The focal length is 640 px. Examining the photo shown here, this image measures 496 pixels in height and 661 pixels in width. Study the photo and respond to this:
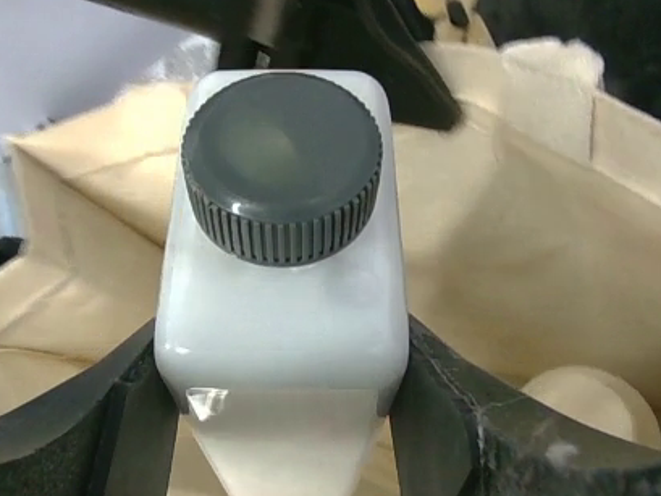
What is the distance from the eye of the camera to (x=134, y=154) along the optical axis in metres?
0.30

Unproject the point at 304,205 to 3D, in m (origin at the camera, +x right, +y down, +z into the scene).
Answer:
(-0.004, -0.006, 0.098)

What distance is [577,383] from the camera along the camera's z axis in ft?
0.95

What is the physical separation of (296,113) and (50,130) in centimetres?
24.1

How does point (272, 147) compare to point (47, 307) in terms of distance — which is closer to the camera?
point (272, 147)

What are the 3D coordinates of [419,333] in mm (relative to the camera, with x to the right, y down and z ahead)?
(17, 17, 126)

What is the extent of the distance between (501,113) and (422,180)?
5.7cm

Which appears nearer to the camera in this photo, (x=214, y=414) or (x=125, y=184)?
(x=214, y=414)

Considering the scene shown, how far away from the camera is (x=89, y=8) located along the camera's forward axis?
696 mm

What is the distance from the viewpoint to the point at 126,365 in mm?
105

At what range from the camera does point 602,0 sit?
31.7 centimetres

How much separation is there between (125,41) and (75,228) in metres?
0.52

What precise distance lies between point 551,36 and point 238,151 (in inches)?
11.99

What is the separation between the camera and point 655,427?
278 millimetres

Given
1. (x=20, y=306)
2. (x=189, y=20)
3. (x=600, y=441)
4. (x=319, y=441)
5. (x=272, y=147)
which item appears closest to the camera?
(x=600, y=441)

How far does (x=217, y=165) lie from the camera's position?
0.10 metres

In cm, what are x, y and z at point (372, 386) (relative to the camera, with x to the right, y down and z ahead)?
(0.7, 2.4, 11.0)

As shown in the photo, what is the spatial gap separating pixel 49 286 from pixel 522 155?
0.699 feet

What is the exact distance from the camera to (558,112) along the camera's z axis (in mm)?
218

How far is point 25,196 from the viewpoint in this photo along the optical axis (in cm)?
28.7

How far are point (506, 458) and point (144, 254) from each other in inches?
11.51

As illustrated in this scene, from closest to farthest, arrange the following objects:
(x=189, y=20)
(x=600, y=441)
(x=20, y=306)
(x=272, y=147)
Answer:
(x=600, y=441), (x=272, y=147), (x=189, y=20), (x=20, y=306)

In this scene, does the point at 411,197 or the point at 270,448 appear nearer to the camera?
the point at 270,448
